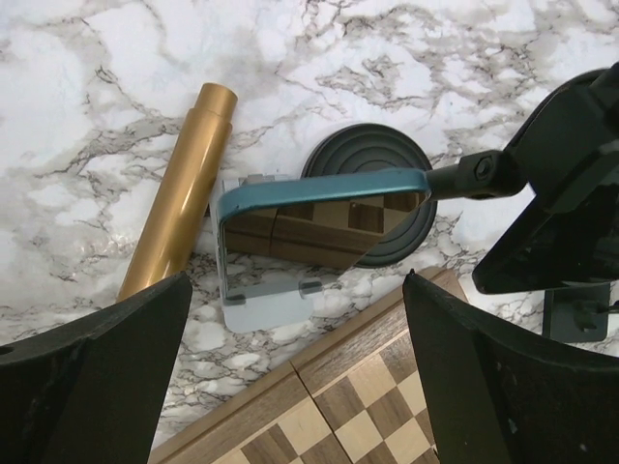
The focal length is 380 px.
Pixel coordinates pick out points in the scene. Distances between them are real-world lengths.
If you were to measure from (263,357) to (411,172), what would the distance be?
0.691 feet

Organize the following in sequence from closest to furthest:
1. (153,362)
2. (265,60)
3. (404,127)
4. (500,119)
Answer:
(153,362) → (265,60) → (404,127) → (500,119)

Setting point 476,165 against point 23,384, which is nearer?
point 23,384

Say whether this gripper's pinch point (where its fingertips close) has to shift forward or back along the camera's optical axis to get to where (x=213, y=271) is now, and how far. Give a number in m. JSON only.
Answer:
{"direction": "forward", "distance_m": 0.125}

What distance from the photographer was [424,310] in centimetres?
12.3

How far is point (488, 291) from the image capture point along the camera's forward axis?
153 millimetres

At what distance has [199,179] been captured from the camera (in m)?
0.242

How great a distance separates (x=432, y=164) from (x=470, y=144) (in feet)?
0.136

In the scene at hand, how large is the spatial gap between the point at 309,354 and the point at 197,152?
0.531 feet

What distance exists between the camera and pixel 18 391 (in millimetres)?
64

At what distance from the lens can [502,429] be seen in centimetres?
7.3

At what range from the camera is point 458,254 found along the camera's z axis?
0.326 metres

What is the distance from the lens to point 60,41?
0.245 m

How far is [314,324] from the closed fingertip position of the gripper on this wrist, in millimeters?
154

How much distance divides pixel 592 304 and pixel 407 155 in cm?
23.6

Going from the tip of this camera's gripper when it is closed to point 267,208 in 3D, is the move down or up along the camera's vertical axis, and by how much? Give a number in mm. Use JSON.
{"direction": "up", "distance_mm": 27}

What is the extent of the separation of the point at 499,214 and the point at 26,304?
1.216 ft

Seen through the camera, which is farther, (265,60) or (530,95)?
(530,95)

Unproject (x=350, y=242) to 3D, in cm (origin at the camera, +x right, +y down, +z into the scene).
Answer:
(1.7, 0.2, 16.5)

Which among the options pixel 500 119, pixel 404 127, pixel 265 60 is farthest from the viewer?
pixel 500 119

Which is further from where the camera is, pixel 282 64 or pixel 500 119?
pixel 500 119

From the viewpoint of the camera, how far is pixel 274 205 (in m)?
0.109

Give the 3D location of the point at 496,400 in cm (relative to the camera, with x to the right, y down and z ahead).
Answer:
(3.7, 3.3, 7.5)

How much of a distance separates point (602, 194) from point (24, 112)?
306 millimetres

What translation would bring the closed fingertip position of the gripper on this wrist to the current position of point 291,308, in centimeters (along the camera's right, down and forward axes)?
(-0.9, 3.5, 13.2)

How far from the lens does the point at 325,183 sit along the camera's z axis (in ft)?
0.370

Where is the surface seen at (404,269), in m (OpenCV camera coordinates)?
(0.077, 0.027, 0.314)
